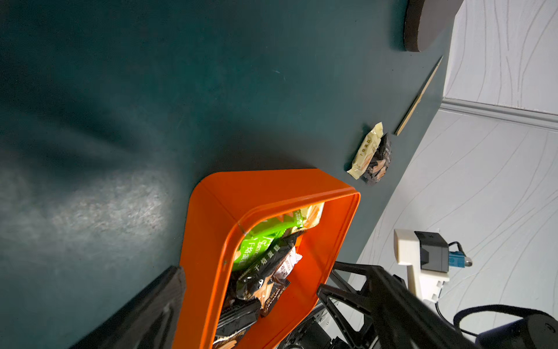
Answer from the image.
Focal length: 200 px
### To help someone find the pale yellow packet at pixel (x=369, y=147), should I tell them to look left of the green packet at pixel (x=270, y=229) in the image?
No.

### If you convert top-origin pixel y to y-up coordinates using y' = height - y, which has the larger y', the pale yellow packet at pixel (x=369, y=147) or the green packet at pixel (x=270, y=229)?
The pale yellow packet.

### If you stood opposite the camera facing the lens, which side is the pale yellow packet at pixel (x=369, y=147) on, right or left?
Left.

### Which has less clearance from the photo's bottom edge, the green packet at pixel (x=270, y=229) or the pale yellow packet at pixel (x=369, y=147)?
The green packet.

